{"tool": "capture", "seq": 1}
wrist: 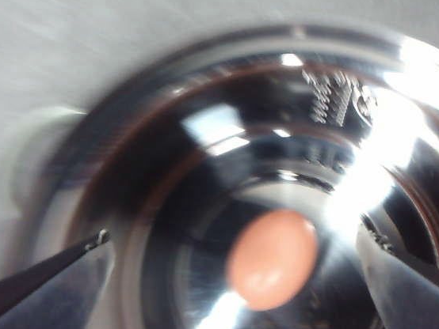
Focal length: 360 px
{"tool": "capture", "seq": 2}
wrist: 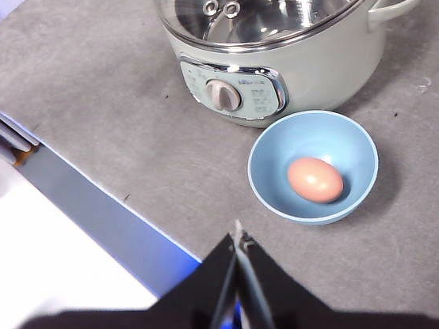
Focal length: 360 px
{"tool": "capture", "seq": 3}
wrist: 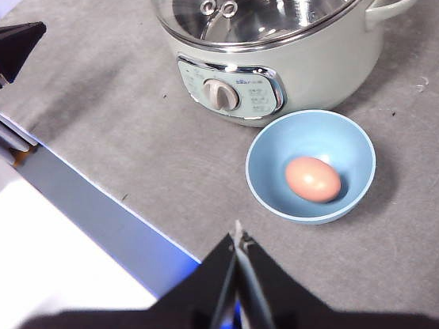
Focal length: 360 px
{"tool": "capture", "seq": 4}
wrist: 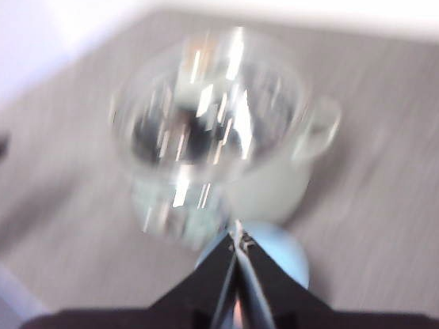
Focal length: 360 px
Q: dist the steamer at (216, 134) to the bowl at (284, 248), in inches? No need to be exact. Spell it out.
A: nine inches
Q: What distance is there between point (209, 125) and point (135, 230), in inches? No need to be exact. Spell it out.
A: seven inches
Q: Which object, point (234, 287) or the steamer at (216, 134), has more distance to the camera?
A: the steamer at (216, 134)
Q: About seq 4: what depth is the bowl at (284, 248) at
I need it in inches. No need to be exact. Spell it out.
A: fifteen inches
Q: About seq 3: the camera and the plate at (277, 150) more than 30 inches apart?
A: nope
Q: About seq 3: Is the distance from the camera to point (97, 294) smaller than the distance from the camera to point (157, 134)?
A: yep
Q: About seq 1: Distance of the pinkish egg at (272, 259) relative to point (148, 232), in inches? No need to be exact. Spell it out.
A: three inches
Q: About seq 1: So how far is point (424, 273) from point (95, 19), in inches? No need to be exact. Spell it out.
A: sixteen inches
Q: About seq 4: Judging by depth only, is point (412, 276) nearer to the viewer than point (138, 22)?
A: yep
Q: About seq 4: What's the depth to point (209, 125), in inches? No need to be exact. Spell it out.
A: twenty-one inches
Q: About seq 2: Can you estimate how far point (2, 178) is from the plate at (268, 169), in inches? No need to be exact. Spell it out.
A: fifteen inches
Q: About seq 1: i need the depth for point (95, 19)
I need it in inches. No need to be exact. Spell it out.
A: sixteen inches
